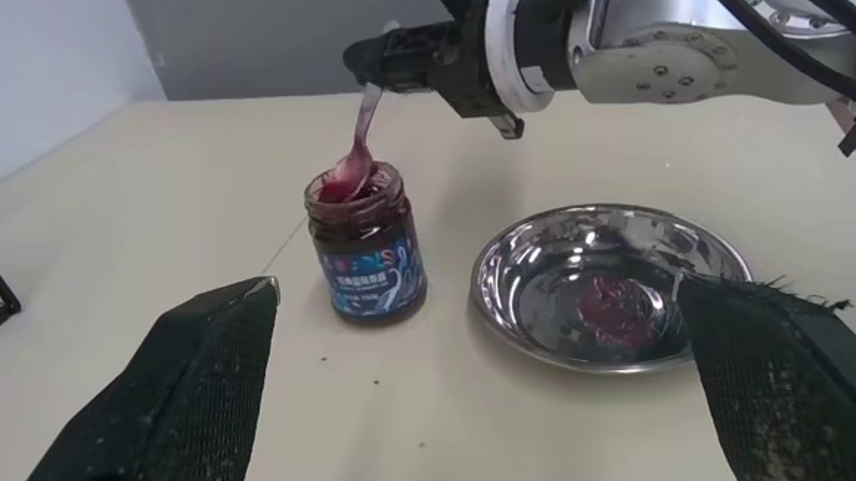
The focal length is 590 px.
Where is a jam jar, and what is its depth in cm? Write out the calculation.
Pixel: (365, 248)
Opposite edges: (317, 256), (416, 235)
Span in pixels = √((416 - 317)² + (256 - 235)²) = 101 px
Physical span ≈ 5.4 cm
Depth = focal length × physical span / span in pixels = 590 × 5.4 / 101 = 31.5 cm
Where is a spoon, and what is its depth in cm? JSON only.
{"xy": [357, 151], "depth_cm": 31.6}
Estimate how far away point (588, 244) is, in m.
0.346
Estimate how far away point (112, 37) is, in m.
0.762
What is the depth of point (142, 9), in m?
0.777
